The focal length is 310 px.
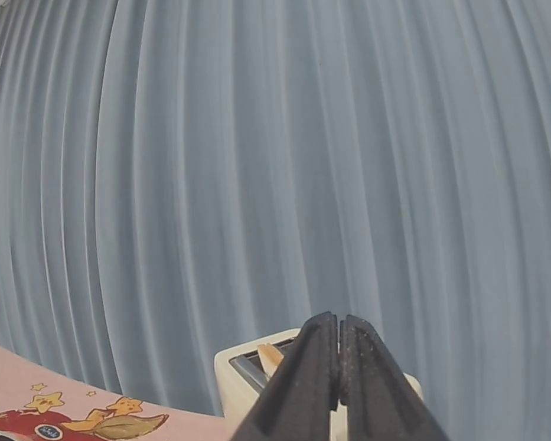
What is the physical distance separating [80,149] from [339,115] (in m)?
1.111

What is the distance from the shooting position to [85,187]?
119.9cm

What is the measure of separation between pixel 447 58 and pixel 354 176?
471 mm

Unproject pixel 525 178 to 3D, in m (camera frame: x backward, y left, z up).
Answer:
(-0.682, -0.702, 0.093)

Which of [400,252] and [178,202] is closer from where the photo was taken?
[400,252]

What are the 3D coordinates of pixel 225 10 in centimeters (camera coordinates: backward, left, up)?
(-97.1, 21.4, 75.4)

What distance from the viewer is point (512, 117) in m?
0.679

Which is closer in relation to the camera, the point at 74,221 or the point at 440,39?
the point at 440,39

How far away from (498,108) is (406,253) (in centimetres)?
51.6

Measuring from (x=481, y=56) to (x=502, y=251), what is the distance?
58.8 cm

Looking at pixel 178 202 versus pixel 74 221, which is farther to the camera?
pixel 74 221

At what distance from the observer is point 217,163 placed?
101.6cm

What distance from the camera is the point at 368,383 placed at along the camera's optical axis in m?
0.067

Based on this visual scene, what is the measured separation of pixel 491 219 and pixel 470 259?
0.132m

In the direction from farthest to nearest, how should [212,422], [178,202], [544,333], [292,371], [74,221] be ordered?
[74,221]
[178,202]
[544,333]
[212,422]
[292,371]

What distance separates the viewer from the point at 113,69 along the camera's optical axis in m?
1.156

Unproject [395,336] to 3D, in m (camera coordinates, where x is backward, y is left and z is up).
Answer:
(-0.840, -0.335, -0.350)

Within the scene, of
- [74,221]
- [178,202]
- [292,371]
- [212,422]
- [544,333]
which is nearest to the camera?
[292,371]

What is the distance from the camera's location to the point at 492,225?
0.730 metres

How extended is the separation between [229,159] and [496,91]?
86.1cm

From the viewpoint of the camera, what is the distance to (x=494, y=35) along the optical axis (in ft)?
2.178

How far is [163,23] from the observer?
1106mm

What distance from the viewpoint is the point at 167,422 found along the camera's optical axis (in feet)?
1.533
